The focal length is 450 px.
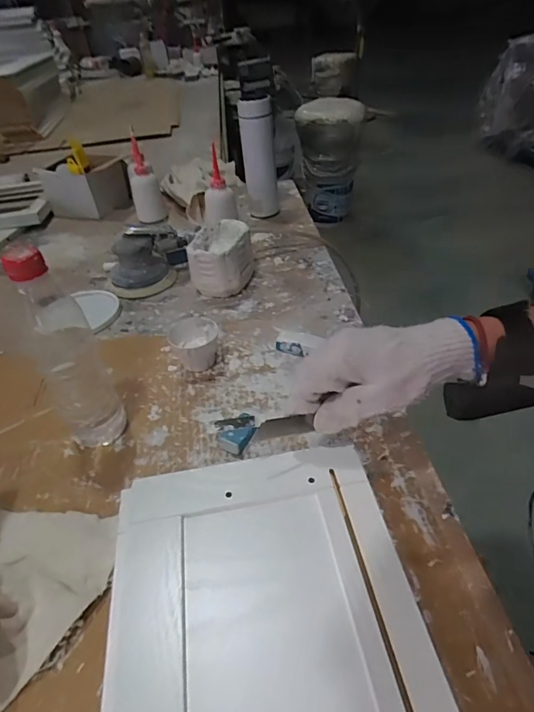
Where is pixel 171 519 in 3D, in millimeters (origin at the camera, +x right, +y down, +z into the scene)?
(-69, 118, 327)

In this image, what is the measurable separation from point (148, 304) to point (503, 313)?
54.0 cm

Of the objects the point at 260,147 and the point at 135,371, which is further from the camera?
the point at 260,147

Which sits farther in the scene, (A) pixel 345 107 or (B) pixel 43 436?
(A) pixel 345 107

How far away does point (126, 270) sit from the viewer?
741 millimetres

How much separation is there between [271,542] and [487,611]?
0.592 ft

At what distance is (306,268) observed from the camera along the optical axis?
0.78 m

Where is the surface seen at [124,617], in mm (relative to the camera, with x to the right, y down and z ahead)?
(-91, 167, 289)

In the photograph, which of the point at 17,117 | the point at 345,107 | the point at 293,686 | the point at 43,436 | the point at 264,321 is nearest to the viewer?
the point at 293,686

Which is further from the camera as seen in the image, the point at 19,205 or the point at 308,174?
the point at 308,174

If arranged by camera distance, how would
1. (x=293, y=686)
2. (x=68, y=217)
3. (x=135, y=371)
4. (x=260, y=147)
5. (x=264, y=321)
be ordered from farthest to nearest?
(x=68, y=217), (x=260, y=147), (x=264, y=321), (x=135, y=371), (x=293, y=686)

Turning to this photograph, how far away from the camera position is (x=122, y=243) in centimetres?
71.4

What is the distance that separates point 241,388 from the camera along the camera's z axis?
551 mm

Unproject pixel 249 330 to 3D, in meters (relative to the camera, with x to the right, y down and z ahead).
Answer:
(-0.025, -0.036, 0.641)

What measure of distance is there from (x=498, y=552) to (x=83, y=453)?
119.6cm

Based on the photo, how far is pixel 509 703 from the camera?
301 millimetres

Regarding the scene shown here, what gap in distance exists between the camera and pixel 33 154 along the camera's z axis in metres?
1.51

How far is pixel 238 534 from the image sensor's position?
32.0 cm

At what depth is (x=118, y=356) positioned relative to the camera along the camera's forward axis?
60.7cm

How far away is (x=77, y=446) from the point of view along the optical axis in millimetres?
498

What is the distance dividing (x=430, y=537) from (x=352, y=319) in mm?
334

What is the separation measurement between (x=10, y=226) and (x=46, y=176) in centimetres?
13.4

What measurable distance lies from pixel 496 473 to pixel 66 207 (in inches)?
54.80
